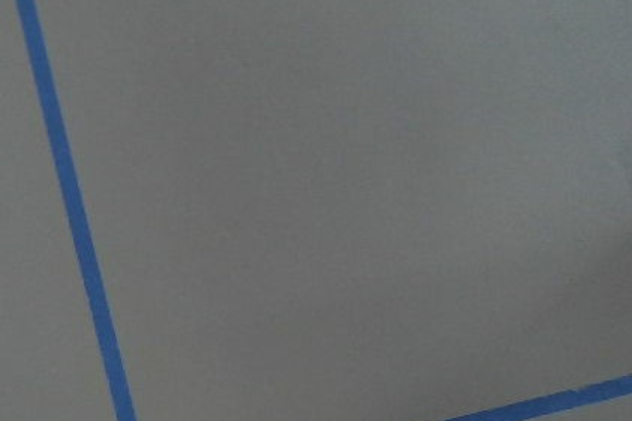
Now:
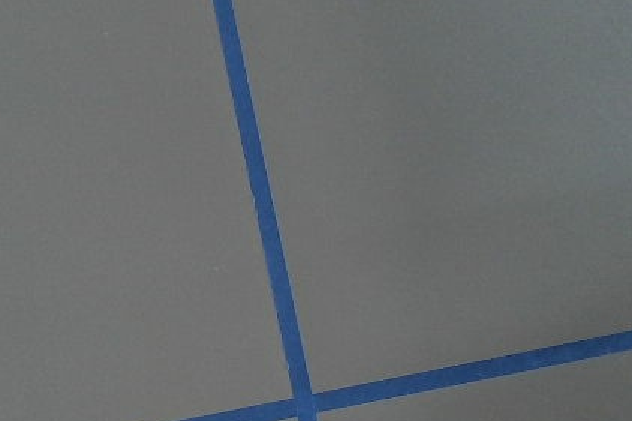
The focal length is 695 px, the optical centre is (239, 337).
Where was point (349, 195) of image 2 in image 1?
[184, 293]
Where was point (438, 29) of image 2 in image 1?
[266, 126]
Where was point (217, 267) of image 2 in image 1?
[56, 369]
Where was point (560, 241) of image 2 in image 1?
[392, 330]
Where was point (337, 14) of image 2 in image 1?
[167, 114]
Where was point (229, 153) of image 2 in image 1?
[65, 256]
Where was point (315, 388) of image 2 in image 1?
out of view
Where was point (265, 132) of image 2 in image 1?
[100, 234]
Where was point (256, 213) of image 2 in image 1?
[93, 314]
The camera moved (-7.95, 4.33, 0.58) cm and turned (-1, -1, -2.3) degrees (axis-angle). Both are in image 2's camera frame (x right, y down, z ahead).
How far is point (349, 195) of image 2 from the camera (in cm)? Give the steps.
Same point in image 1: (184, 293)
Lens distortion: small
Corrected for the turn = (184, 293) rotated by (1, 1, 2.3) degrees = (198, 279)
Disparity in x = 198 - 349 = -151 px
Pixels from centre = 198 - 239 = -41 px
Depth = (focal length * move right - pixels from centre * move ahead) / disparity = (695 * (-7.95) - (-41) * 0.58) / (-151) = (-5525.25 - (-23.78)) / (-151) = -5501.47 / (-151) = 36.4 cm
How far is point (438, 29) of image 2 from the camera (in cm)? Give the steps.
Same point in image 1: (266, 126)
Lens distortion: small
Corrected for the turn = (266, 126) rotated by (1, 1, 2.3) degrees = (287, 114)
Disparity in x = 287 - 438 = -151 px
Pixels from centre = 287 - 239 = 48 px
Depth = (focal length * move right - pixels from centre * move ahead) / disparity = (695 * (-7.95) - 48 * 0.58) / (-151) = (-5525.25 - 27.84) / (-151) = -5553.09 / (-151) = 36.8 cm
